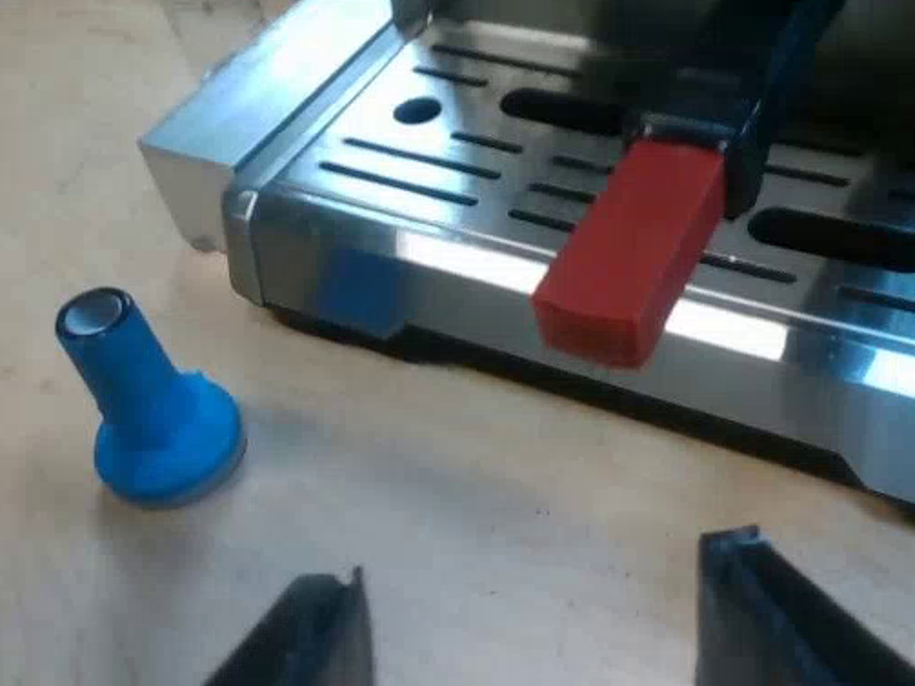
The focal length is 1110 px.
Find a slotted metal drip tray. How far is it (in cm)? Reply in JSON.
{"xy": [455, 166], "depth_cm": 39.0}
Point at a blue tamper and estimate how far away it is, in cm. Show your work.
Location: (146, 412)
Edges: (55, 326), (216, 487)
Span in the image = sqrt((216 - 55)^2 + (487 - 326)^2) = 228 px
True span ≈ 7.4 cm
Depth = focal length * true span / span in the image = 1110 * 7.4 / 228 = 36.0 cm
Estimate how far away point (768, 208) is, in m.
0.35
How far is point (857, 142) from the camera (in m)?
0.36
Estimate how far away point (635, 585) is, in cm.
32.9
